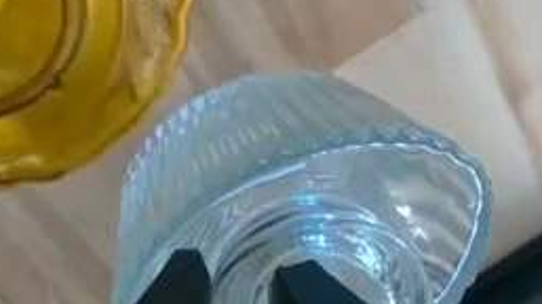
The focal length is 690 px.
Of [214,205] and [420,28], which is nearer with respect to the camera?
[214,205]

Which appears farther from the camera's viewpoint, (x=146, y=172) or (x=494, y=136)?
(x=494, y=136)

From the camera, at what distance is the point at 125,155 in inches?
7.20

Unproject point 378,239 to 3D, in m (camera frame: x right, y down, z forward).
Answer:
(0.018, 0.015, 0.121)

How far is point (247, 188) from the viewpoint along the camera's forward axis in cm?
11.3

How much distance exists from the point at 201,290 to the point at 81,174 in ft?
0.338

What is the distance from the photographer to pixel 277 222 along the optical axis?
0.114 meters

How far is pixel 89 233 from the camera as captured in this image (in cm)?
18.6

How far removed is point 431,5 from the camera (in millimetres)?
197

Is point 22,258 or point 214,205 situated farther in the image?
point 22,258

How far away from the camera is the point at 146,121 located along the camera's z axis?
0.596ft

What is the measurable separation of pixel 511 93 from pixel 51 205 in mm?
137

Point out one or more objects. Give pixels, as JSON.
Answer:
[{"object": "clear ribbed vase", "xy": [311, 239]}]

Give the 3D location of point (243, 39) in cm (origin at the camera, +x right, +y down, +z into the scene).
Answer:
(-0.8, -3.0, 18.3)

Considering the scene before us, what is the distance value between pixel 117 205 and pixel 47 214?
0.019 metres

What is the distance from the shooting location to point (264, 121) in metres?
0.128

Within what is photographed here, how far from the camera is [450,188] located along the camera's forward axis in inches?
5.06

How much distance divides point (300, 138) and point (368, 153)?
0.45 inches
